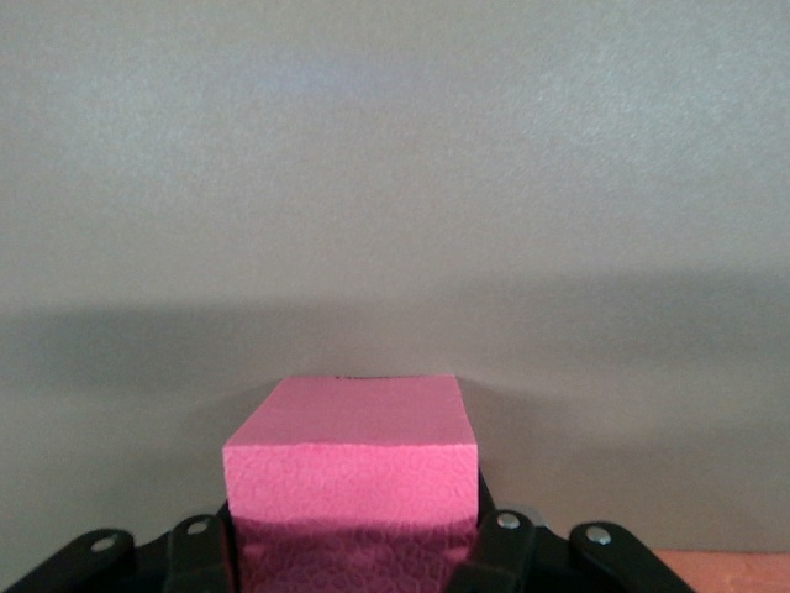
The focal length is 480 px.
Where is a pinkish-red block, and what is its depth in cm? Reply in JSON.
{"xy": [352, 472], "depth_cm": 11.3}
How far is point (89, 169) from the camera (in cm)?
16.4
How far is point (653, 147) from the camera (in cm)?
15.4
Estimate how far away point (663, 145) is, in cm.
15.3
